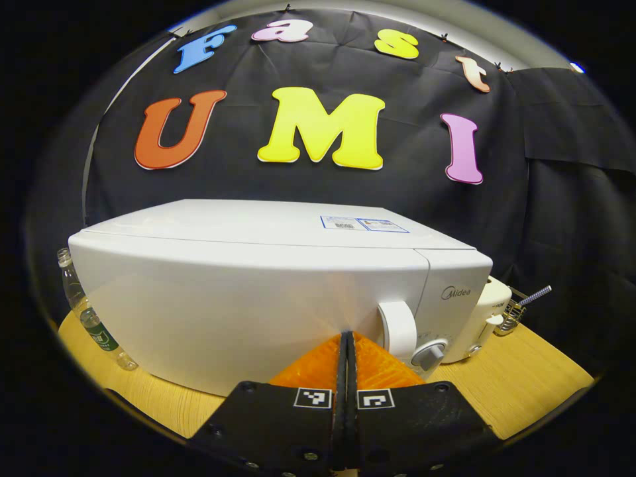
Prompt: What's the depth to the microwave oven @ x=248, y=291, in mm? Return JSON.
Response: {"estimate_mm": 116}

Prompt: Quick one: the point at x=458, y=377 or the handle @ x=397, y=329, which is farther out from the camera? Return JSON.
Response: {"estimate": "point at x=458, y=377"}

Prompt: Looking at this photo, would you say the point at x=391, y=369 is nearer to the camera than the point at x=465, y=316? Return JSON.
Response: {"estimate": true}

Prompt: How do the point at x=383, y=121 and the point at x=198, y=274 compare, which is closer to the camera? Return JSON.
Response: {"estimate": "point at x=198, y=274"}

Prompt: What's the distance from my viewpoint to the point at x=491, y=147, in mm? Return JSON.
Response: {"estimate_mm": 522}

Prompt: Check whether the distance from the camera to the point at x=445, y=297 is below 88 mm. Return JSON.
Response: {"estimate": false}

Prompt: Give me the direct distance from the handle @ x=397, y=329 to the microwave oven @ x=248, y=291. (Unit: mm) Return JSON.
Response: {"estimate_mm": 91}

